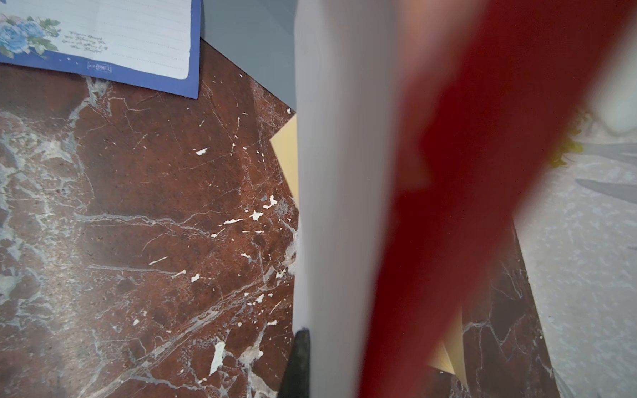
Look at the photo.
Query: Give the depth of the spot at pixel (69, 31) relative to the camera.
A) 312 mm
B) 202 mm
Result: B
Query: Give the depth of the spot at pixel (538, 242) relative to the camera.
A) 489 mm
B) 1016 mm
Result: A
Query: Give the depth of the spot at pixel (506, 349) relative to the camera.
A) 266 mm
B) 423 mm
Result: B
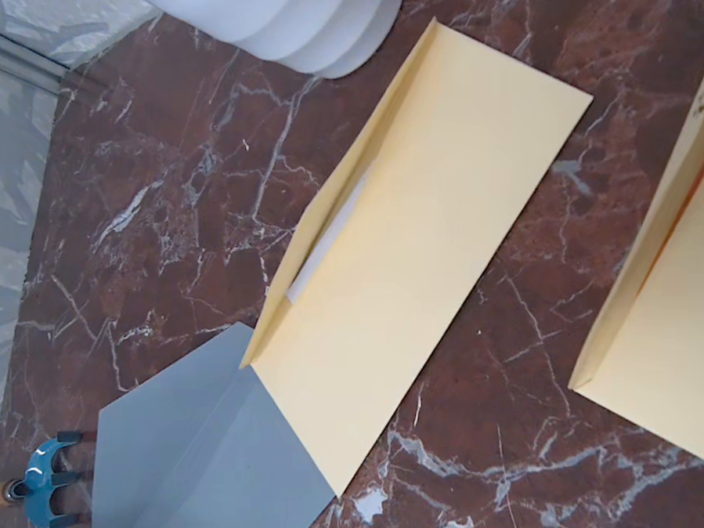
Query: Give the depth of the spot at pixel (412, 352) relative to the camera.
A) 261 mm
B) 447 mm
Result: A
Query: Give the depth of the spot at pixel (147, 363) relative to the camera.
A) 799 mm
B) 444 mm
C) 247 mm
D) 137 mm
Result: B
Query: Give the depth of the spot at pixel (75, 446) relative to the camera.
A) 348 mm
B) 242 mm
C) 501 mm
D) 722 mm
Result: C
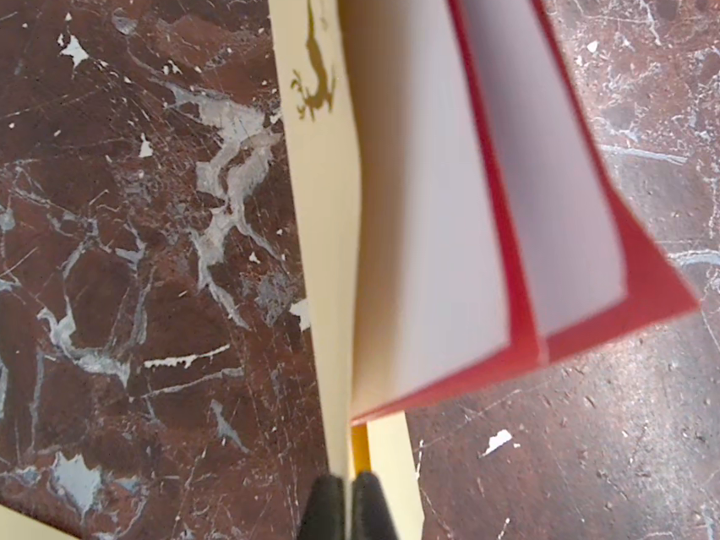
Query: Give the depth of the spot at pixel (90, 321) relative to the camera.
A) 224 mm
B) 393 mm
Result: A
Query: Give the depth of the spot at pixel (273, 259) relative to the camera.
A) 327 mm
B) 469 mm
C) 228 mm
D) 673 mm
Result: C
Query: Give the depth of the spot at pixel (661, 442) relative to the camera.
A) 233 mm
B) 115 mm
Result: A
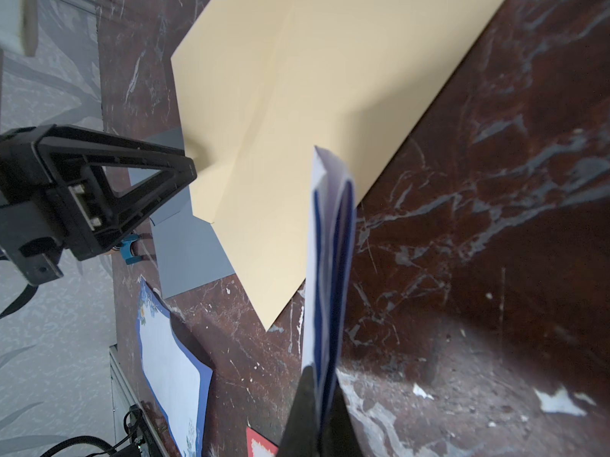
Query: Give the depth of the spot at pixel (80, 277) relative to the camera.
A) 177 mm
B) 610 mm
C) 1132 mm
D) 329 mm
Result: B
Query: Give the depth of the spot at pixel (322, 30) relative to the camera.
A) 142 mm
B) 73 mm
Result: A
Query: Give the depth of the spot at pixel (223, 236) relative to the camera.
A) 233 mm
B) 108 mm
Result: A
